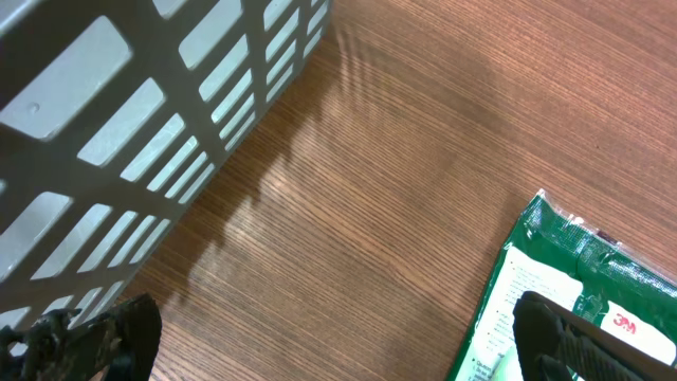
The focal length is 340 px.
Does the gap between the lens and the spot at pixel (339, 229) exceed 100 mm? yes
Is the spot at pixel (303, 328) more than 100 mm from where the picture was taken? yes
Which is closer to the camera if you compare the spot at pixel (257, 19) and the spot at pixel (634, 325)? spot at pixel (257, 19)
